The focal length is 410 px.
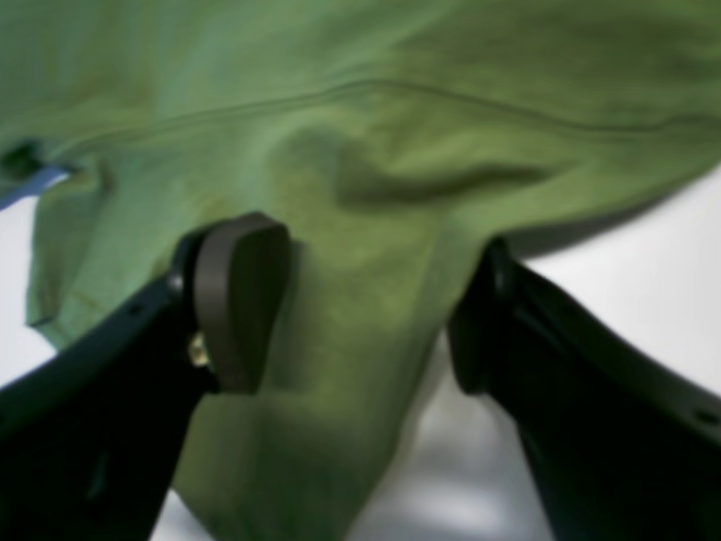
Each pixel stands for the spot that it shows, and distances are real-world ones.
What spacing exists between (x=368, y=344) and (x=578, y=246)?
0.208 feet

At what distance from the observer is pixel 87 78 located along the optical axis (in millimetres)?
154

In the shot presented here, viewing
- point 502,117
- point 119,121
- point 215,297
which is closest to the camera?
point 215,297

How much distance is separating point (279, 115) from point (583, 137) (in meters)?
0.086

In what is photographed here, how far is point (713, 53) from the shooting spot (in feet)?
0.315

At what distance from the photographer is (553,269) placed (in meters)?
0.112

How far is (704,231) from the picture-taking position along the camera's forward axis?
0.365 ft

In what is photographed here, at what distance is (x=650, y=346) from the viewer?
117 mm

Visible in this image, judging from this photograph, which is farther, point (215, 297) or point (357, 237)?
point (357, 237)

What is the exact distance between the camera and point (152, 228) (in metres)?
0.142

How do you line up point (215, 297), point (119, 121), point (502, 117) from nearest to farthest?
point (215, 297) < point (502, 117) < point (119, 121)

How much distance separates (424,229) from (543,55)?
2.05 inches

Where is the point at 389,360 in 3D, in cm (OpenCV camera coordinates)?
(0.8, 2.6, 11.7)

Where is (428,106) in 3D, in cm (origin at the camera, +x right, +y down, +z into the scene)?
(1.8, -4.4, 11.2)

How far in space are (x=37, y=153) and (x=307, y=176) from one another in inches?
4.64

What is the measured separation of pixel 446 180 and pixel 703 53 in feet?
0.210

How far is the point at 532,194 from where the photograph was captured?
0.107 metres

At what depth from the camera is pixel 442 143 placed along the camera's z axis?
0.112 meters

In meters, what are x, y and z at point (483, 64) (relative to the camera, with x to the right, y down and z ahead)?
(0.032, -0.053, 0.107)

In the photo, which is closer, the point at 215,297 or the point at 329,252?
the point at 215,297

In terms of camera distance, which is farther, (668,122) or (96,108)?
(96,108)

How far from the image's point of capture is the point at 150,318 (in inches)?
2.92

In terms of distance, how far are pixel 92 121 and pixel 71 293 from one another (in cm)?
6.5
